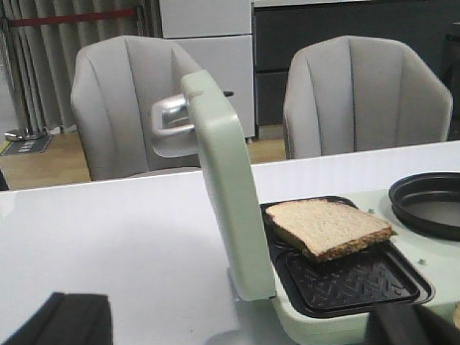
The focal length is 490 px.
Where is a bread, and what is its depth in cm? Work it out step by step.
Location: (325, 229)
Edge pixels: (275, 230), (390, 230)
Span in pixels = 390 - 275 = 115 px
Physical span ≈ 12.7 cm
Depth = focal length * physical span / span in pixels = 490 * 12.7 / 115 = 54.1 cm
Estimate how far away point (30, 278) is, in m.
0.623
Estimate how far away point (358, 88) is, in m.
1.429
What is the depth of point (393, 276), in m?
0.483
